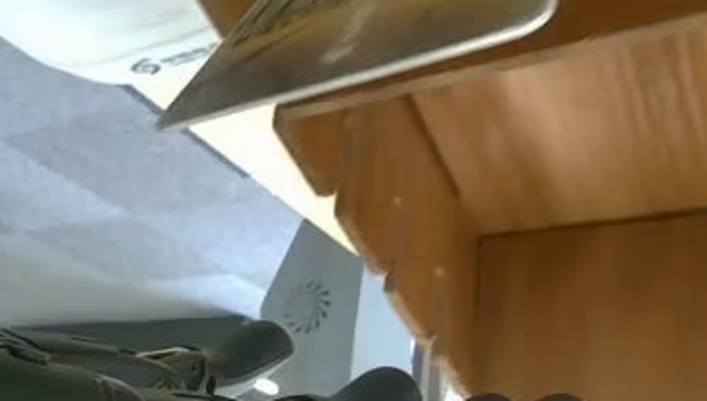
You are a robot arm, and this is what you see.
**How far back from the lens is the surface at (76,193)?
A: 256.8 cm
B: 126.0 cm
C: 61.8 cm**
A

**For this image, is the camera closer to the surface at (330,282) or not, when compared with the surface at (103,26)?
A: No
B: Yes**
A

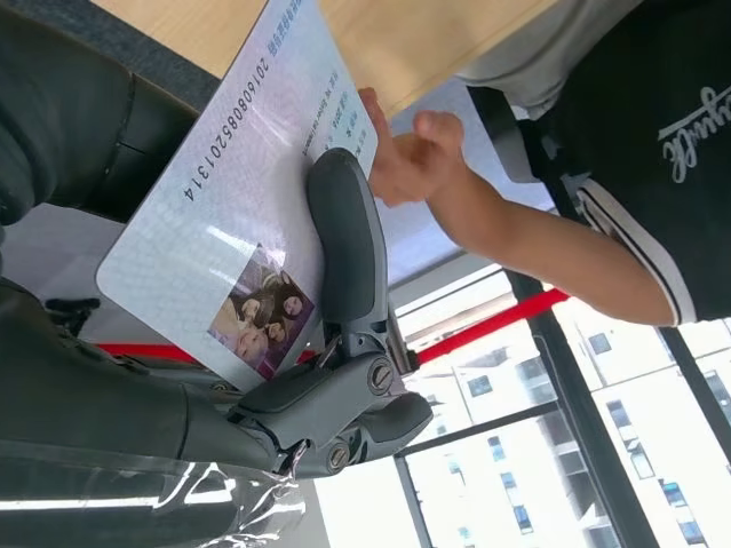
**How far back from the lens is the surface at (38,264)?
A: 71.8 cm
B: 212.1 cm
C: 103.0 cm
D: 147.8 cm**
B

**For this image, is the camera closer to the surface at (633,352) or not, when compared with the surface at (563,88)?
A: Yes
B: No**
B

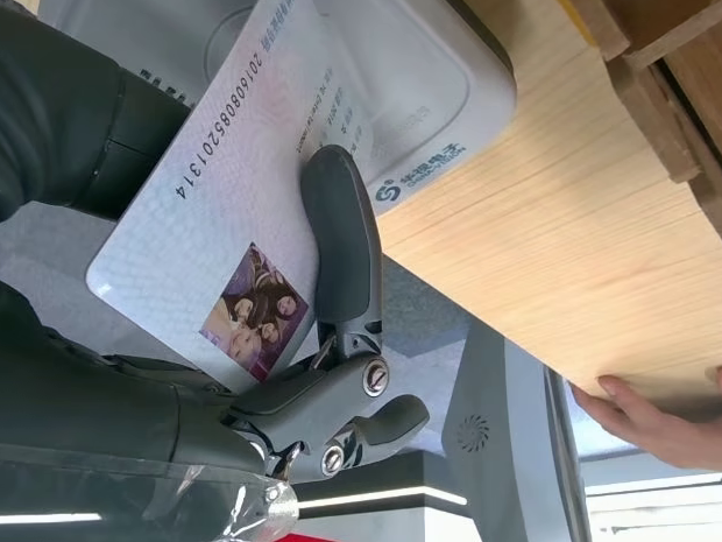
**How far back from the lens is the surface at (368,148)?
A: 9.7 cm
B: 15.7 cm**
B

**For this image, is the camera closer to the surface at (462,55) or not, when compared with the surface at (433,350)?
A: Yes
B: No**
A

